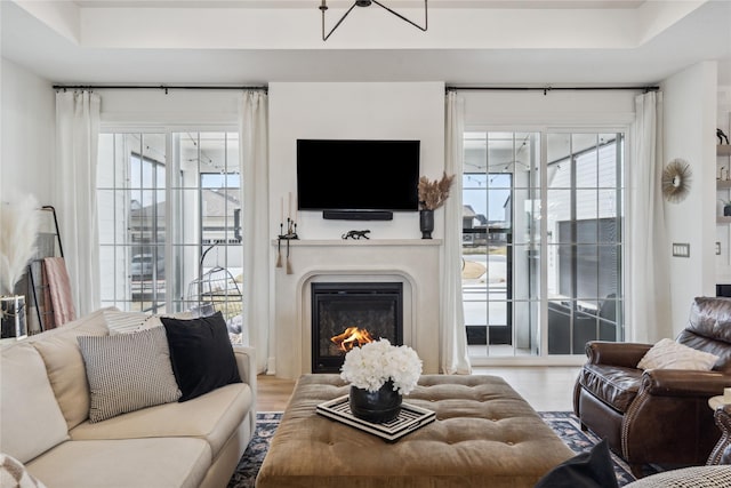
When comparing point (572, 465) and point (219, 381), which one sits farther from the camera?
point (219, 381)

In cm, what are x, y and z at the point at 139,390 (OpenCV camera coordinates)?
(-106, 69, 207)

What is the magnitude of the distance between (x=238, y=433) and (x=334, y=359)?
1894 mm

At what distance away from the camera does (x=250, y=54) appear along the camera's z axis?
3625mm

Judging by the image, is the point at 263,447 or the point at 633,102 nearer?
the point at 263,447

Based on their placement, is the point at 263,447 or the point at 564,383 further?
the point at 564,383

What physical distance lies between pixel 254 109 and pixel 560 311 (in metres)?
3.75

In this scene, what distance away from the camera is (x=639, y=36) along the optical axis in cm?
351

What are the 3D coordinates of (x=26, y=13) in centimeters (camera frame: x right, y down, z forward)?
(-231, -157, 300)

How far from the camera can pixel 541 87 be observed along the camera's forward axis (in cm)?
439

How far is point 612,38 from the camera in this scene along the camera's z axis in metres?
3.54

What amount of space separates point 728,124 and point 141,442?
18.1ft

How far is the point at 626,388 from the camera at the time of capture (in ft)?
8.07

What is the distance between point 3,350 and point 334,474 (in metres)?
1.41

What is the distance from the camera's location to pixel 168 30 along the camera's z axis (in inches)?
139

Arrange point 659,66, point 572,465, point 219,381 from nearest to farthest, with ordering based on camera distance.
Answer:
point 572,465
point 219,381
point 659,66

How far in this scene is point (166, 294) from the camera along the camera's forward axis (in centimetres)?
456

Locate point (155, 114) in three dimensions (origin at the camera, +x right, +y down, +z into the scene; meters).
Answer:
(-2.12, -1.30, 4.44)

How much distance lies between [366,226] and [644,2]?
290 cm

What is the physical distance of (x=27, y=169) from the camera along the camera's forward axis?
399cm

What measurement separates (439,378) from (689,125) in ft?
11.2

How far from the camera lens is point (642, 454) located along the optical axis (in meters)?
2.30

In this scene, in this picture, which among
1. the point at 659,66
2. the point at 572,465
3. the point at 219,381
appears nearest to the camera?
the point at 572,465
